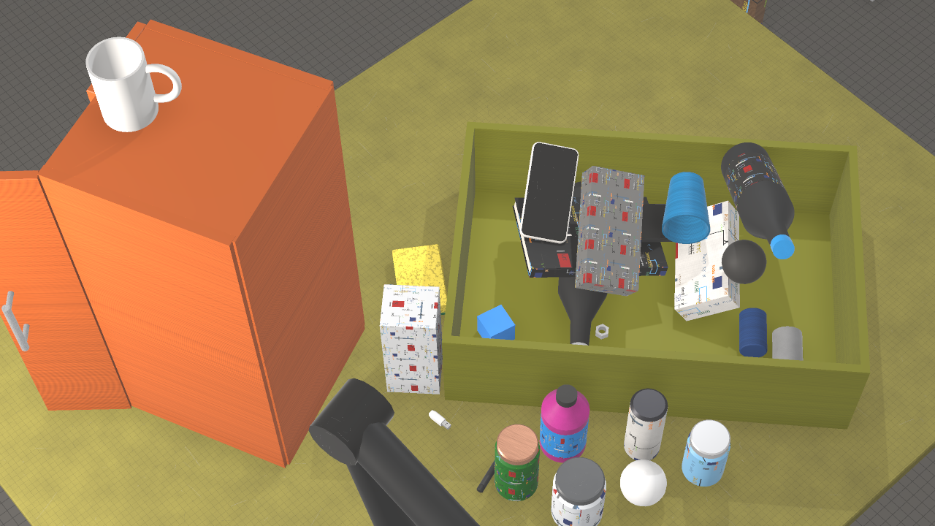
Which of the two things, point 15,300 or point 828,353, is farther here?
point 828,353

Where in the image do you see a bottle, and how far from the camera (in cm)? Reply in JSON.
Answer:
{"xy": [760, 196], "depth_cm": 222.8}

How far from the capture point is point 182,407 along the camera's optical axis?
2275 mm

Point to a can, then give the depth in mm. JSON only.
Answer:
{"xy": [645, 424], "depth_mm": 2194}

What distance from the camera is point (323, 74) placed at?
3.925 m

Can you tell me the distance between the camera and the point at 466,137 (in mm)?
2416

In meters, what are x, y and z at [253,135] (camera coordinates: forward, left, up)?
(1.899, 0.261, 0.155)

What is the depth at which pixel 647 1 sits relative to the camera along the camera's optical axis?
9.169ft

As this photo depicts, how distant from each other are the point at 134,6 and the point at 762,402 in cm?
236.9

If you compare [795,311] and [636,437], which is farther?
[795,311]

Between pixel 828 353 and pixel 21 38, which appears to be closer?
pixel 828 353

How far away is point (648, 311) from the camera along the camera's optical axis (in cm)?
243.3

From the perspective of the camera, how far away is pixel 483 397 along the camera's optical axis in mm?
2339

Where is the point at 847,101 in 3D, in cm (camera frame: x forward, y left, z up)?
(266.3, -64.8, 27.6)

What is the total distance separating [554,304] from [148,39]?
789mm

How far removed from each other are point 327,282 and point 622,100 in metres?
0.739

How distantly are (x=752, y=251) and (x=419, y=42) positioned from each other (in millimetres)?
758

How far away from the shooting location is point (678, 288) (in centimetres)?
241.4

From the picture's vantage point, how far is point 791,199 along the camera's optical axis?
250.4 cm
